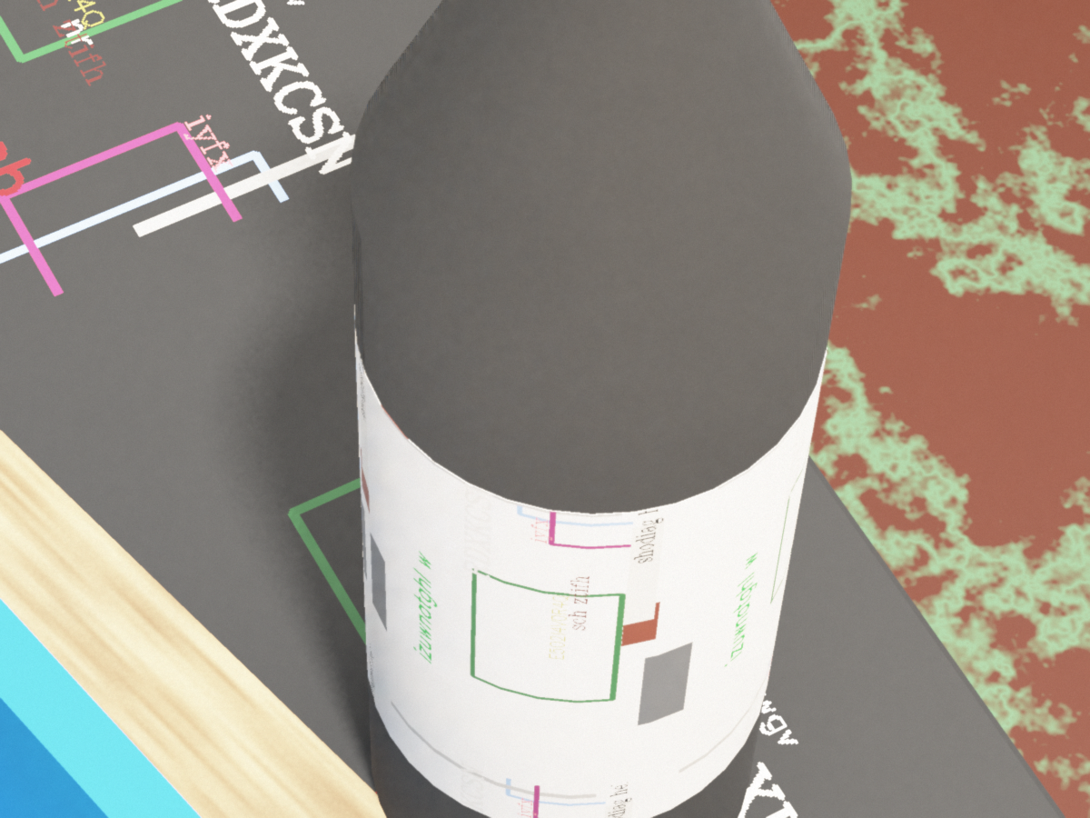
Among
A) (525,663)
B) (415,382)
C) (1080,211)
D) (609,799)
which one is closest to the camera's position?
(415,382)

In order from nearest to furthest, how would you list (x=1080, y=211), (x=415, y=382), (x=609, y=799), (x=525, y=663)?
(x=415, y=382) → (x=525, y=663) → (x=609, y=799) → (x=1080, y=211)

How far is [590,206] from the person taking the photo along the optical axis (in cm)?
44.7

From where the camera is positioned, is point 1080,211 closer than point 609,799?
No

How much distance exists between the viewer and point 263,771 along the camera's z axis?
634 millimetres

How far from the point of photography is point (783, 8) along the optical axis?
6.076 ft

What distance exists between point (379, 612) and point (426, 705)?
19 millimetres

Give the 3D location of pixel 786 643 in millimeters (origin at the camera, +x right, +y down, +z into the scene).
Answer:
(49, 48, 654)

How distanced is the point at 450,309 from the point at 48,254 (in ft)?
0.845

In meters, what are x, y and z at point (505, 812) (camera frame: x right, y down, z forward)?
(-0.007, 0.073, 0.582)

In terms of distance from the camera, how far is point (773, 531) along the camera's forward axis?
528 mm

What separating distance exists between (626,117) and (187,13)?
12.64 inches

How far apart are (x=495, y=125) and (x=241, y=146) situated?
282 mm

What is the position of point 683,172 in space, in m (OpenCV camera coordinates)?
(0.019, -0.033, 0.447)

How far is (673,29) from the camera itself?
17.10 inches

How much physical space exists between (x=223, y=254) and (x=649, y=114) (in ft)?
0.911

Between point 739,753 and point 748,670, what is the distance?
0.036 meters

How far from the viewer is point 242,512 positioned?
26.29 inches

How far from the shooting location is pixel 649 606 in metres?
0.520

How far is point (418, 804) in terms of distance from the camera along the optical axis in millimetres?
603

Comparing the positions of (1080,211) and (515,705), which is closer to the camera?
(515,705)

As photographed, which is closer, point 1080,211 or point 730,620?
point 730,620

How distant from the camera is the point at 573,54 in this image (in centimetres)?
43.5
